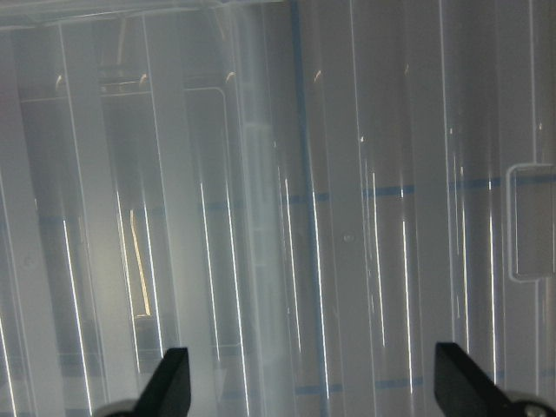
Based on this photo, what's the distance between the point at (x=259, y=351) and the point at (x=444, y=148) (centimeters)? Tell me briefly.
Answer:
Just about 32.5 centimetres.
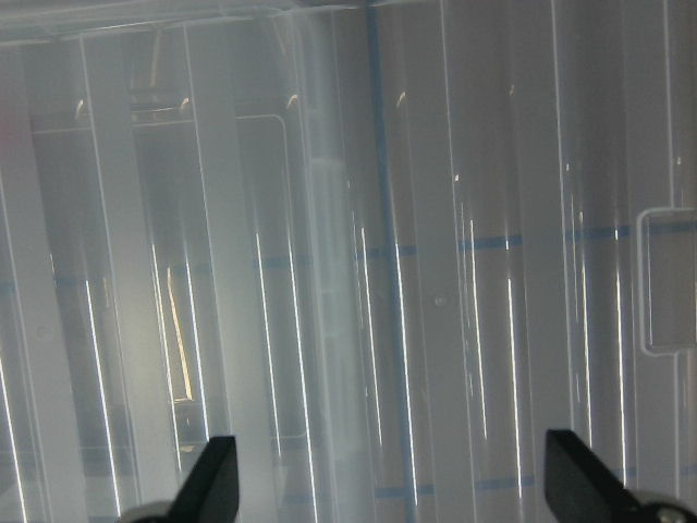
Based on this photo, what's the distance between the point at (x=414, y=157) and the point at (x=354, y=305) (centimeters)? Tell me briefly.
Answer:
Just about 14.9 centimetres.
